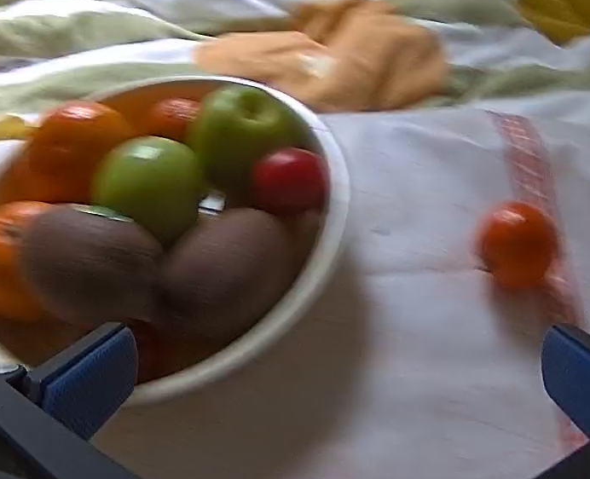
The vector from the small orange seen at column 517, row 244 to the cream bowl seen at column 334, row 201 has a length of 83 mm.
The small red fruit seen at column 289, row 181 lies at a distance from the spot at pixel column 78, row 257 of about 98 mm.
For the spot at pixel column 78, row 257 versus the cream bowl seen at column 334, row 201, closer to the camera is the spot at pixel column 78, row 257.
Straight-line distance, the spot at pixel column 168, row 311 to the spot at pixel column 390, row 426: 101 mm.
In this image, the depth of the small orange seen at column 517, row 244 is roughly 266 mm.
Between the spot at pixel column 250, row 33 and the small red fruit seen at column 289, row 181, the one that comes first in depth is the small red fruit seen at column 289, row 181.
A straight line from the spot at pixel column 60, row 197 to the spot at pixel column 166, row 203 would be 68 mm long.
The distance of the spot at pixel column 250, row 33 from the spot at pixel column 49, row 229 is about 554 mm.
